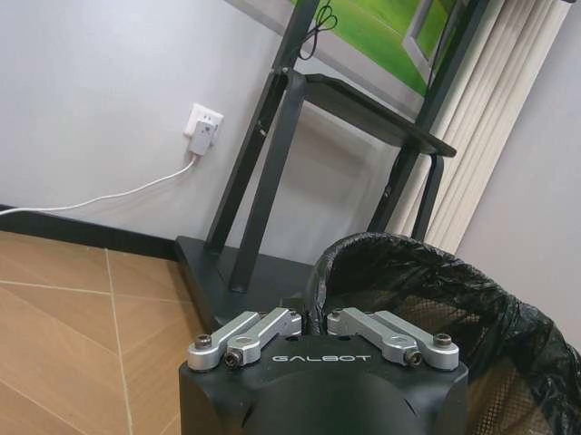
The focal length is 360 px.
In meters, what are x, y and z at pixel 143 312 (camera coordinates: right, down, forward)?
(-0.301, 0.183, 0.725)

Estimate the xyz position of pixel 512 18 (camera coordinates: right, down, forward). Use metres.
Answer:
(0.715, -0.663, 1.150)

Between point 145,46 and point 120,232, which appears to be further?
point 120,232

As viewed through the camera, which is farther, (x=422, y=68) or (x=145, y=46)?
(x=422, y=68)

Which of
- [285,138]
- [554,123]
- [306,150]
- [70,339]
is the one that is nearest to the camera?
[70,339]

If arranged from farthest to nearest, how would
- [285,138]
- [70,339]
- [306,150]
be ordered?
[306,150], [285,138], [70,339]

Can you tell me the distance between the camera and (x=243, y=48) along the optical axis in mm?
923

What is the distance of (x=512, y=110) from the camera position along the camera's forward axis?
1296 millimetres

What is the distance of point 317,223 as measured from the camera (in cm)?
123.5

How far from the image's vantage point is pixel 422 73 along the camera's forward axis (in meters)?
1.227

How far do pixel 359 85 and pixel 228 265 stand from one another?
2.281 ft

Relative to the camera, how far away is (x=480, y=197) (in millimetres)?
1385

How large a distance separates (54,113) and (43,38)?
0.149 meters

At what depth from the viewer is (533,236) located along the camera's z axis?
123.8cm

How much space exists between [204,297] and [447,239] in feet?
3.341

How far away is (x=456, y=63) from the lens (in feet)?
3.580

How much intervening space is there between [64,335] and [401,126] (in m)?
0.820

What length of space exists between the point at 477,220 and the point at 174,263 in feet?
3.750

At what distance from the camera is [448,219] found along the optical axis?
132.9cm

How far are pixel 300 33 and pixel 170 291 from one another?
0.692 meters

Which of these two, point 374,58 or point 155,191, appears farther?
point 374,58

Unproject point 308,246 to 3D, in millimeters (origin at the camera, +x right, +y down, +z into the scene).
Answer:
(57, 82, 1248)

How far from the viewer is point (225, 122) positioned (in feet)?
3.171
